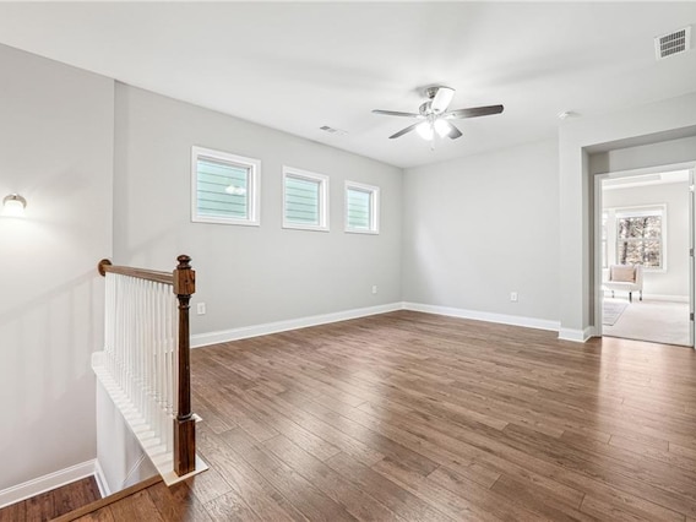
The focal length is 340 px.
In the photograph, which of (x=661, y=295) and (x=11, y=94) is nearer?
(x=11, y=94)

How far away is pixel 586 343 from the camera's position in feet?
13.7

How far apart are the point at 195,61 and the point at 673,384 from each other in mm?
4957

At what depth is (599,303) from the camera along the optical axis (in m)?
4.61

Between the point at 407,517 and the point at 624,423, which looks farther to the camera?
the point at 624,423

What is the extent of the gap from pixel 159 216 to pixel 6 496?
264 centimetres

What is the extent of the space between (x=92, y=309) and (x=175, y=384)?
6.12ft

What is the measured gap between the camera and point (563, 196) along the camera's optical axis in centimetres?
446

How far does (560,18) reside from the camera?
241 cm

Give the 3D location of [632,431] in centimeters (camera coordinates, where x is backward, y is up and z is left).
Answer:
(-209, -105, -175)

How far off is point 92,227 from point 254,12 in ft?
7.63

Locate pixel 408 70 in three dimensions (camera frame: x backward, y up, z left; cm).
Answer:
(-309, 173, -55)

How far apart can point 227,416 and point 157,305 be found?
89 cm

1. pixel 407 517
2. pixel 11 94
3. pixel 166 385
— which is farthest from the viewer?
pixel 11 94

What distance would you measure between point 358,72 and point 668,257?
29.1ft

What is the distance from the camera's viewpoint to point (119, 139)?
347 cm

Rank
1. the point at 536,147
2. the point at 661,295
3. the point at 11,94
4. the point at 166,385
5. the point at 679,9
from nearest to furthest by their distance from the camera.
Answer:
the point at 166,385 → the point at 679,9 → the point at 11,94 → the point at 536,147 → the point at 661,295

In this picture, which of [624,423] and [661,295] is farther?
[661,295]

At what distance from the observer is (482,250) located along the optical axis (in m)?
5.69

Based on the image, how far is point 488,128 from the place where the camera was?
14.8 ft

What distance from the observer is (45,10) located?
239 cm

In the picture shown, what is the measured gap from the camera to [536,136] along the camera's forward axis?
4.85 meters

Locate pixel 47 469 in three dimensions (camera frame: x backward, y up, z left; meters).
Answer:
(-2.85, -1.74, 2.50)
